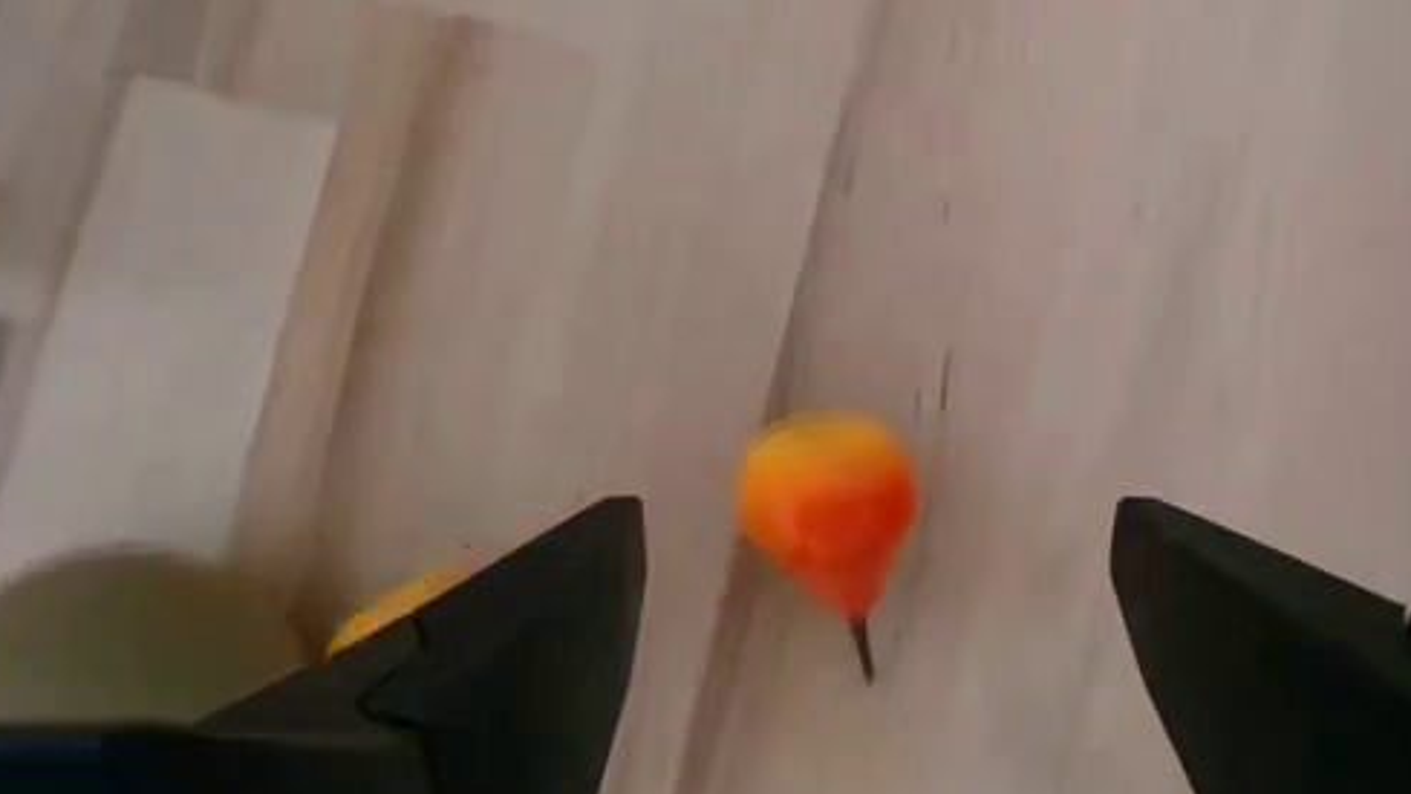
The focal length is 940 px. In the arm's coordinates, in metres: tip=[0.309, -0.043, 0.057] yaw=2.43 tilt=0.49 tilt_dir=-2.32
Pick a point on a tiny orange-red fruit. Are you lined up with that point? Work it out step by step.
Tiny orange-red fruit: at (826, 503)
Going straight down, the gripper lands at: (862, 538)
Gap right in the image ≈ -0.005 m
Gap up in the image ≈ 0.005 m
Image right, in the arm's axes = (cos(yaw), sin(yaw)) = (cos(2.43), sin(2.43)) = (-0.757, 0.653)
Image up, in the arm's axes = (-sin(yaw), cos(yaw)) = (-0.653, -0.757)
Move = gap right × image right + gap up × image up = -0.005 × (-0.757, 0.653) + 0.005 × (-0.653, -0.757) = (0.001, -0.007) m
New position = tip + move = (0.309, -0.043) + (0.001, -0.007) = (0.310, -0.050) m
Length of the move = √(0.001² + (-0.007)²) = 0.007 m
Lined up (within 0.02 m)? 0.007 < 0.02, so yes
